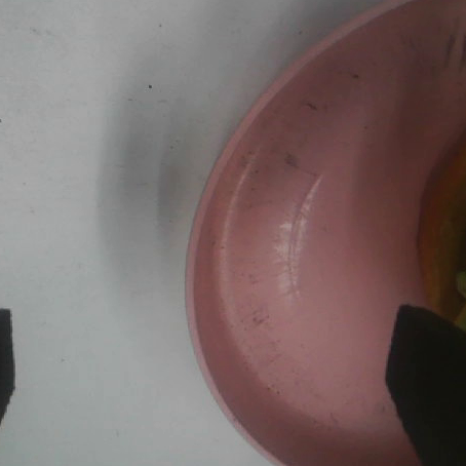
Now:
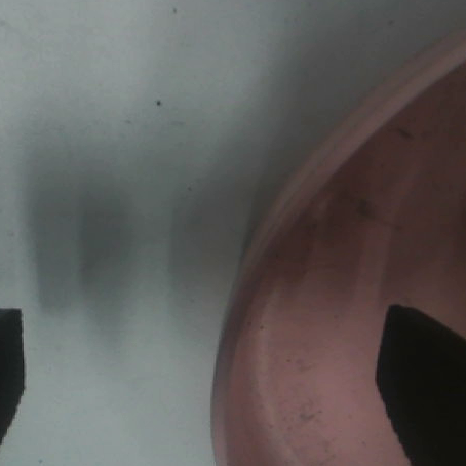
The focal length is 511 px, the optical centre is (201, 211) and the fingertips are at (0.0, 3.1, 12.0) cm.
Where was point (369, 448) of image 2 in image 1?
[306, 350]
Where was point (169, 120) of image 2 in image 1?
[157, 99]
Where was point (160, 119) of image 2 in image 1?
[152, 98]
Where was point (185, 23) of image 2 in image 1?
[167, 33]
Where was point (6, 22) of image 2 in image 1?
[52, 32]
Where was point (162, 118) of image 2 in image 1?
[153, 97]
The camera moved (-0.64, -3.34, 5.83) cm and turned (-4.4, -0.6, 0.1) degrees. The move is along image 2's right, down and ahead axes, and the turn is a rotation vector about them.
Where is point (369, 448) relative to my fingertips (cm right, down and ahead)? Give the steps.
Same point in image 1: (306, 350)
Lens distortion: small
Corrected for the turn = (306, 350) rotated by (4.4, 0.6, -0.1) degrees = (310, 309)
Shift in y = 309 − 448 = -139 px
Pixels from centre = 309 − 211 = 98 px
Depth = (focal length × move down − pixels from centre × move ahead) / shift = (511 × (-3.34) − 98 × 5.83) / (-139) = (-1706.74 − 571.34) / (-139) = -2278.08 / (-139) = 16.4 cm
Right of the camera = (x − centre x) × depth / focal length = (369 − 201) × 16.4 / 511 = 5.4 cm
Down from the camera = (y − centre y) × depth / focal length = (448 − 211) × 16.4 / 511 = 7.6 cm
Offset = (right, down, depth) − fingertips = (5.4, 7.6, 16.4) − (0.0, 3.1, 12.0) = (5.4, 4.5, 4.4) cm
Would closing now pinch that exact spot? no
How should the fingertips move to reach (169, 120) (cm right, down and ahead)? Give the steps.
Same point in image 1: (157, 99)
Lens distortion: small
Corrected for the turn = (157, 99) rotated by (4.4, 0.6, -0.1) degrees = (161, 57)
Shift in y = 57 − 120 = -63 px
Pixels from centre = 57 − 211 = -154 px
Depth = (focal length × move down − pixels from centre × move ahead) / shift = (511 × (-3.34) − (-154) × 5.83) / (-63) = (-1706.74 − (-897.82)) / (-63) = -808.92 / (-63) = 12.8 cm
Right of the camera = (x − centre x) × depth / focal length = (169 − 201) × 12.8 / 511 = -0.8 cm
Down from the camera = (y − centre y) × depth / focal length = (120 − 211) × 12.8 / 511 = -2.3 cm
Offset = (right, down, depth) − fingertips = (-0.8, -2.3, 12.8) − (0.0, 3.1, 12.0) = (-0.8, -5.4, 0.8) cm
Would closing now pinch that exact spot? no
